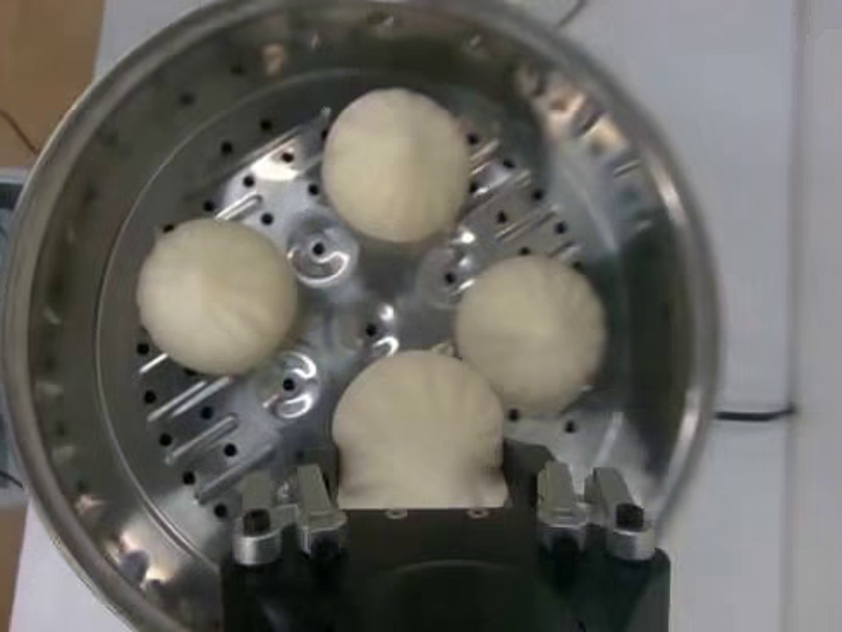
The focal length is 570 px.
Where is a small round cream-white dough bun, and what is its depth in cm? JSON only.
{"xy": [215, 279], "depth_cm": 24.9}
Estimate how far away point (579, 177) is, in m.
0.283
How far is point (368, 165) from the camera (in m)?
0.261
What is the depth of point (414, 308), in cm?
30.2
